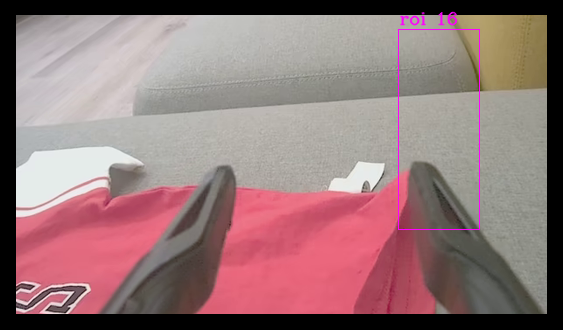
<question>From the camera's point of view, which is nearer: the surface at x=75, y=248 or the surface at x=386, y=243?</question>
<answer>surface at x=386, y=243</answer>
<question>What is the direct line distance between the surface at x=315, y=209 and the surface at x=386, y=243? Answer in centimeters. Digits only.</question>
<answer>6</answer>
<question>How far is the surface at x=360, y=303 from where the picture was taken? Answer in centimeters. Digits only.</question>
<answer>23</answer>
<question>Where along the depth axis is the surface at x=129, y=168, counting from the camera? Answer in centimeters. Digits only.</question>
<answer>41</answer>
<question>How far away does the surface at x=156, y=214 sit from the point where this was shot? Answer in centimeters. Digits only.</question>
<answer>35</answer>
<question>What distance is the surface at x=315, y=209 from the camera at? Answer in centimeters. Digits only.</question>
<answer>30</answer>
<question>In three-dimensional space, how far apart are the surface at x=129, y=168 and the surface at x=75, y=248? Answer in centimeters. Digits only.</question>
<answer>9</answer>
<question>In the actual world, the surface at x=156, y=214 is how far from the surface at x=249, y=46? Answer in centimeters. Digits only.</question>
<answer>44</answer>
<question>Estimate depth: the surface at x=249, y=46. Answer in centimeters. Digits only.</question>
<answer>72</answer>
